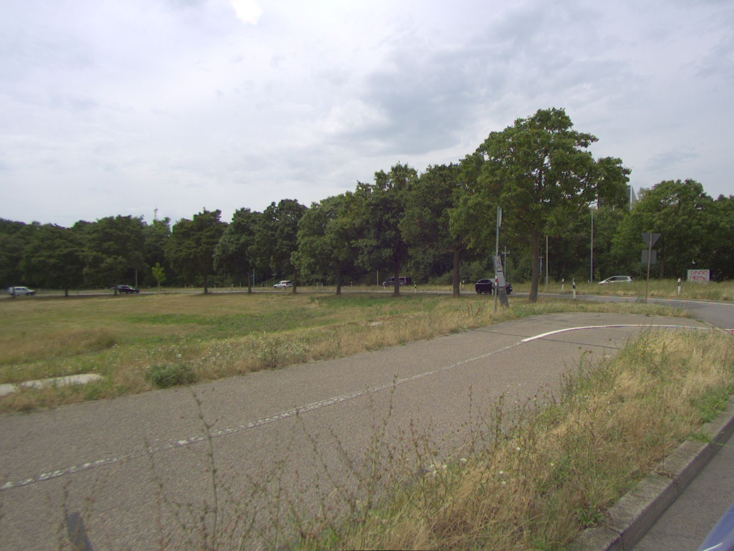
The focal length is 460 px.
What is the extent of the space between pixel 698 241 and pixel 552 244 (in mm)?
20176

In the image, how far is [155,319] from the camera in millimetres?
52074

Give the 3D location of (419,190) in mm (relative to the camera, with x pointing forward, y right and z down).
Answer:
(36756, 4288, -6654)

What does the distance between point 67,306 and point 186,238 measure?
2136cm

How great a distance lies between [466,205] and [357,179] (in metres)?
23.0

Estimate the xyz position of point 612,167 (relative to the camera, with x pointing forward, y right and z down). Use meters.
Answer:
(22.09, 12.22, -5.15)

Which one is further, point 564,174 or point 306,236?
point 306,236

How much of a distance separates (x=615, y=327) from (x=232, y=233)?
69.7 m

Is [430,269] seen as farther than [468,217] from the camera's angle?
Yes

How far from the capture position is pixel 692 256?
197ft

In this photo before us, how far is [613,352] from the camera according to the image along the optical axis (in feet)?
25.8

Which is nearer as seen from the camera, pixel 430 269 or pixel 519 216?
pixel 519 216

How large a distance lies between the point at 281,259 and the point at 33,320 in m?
33.7

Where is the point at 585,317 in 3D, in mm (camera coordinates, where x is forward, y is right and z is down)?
(14057, 6875, 1291)

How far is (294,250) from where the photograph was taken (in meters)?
57.6

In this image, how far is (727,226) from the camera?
162 feet

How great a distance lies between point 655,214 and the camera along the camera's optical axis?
173 feet

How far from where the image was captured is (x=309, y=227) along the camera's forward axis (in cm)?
5437

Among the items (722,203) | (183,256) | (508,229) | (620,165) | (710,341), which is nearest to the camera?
(710,341)

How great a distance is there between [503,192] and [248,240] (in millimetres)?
54571

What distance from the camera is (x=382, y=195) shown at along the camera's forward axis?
41.8 m

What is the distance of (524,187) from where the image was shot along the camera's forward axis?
22492mm

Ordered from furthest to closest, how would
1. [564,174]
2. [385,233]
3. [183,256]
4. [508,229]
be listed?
1. [183,256]
2. [385,233]
3. [508,229]
4. [564,174]
